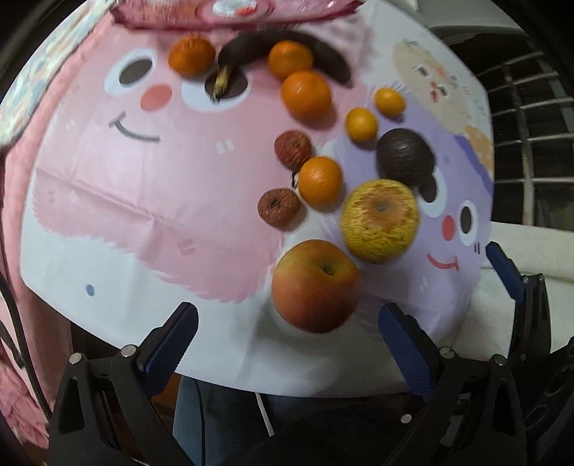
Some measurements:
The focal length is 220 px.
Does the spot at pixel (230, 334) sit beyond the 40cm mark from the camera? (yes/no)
No.
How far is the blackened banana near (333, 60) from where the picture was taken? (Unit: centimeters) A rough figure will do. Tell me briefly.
The blackened banana near (333, 60) sits about 16cm away.
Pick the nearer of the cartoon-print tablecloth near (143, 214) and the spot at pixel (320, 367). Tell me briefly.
The cartoon-print tablecloth near (143, 214) is in front.
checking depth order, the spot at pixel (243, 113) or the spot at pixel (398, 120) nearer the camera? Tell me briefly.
That's the spot at pixel (243, 113).
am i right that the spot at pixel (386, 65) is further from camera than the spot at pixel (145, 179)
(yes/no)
Yes.
